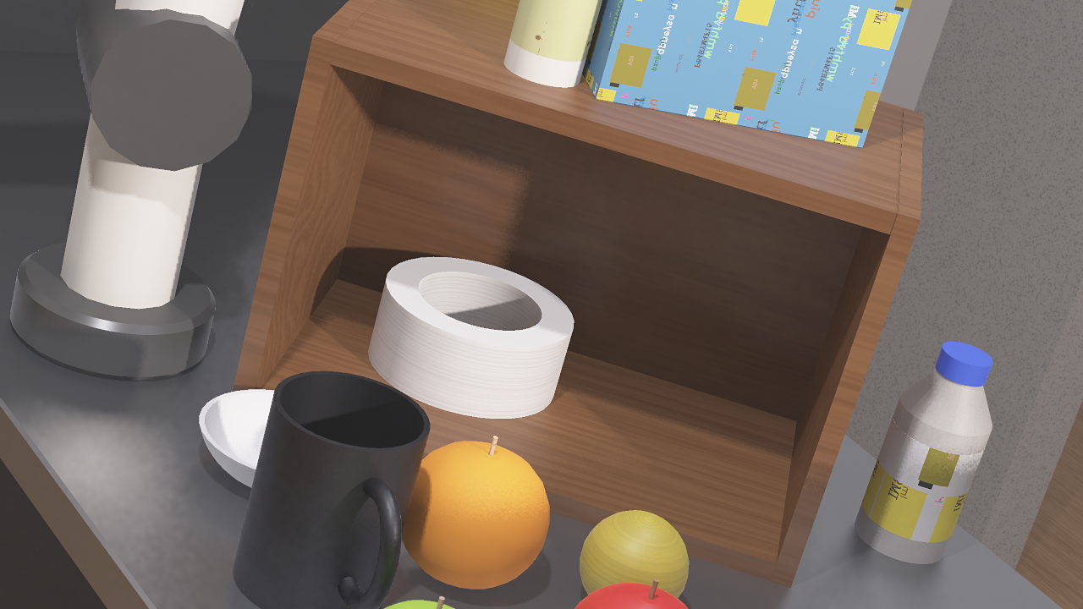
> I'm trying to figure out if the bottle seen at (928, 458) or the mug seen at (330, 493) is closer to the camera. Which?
The mug
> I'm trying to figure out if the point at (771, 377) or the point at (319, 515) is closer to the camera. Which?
The point at (319, 515)
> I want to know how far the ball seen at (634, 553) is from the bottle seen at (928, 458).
229 millimetres
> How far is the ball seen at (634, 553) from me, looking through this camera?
1130 millimetres
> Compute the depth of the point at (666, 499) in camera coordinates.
1269 millimetres
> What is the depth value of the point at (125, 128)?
1196 millimetres
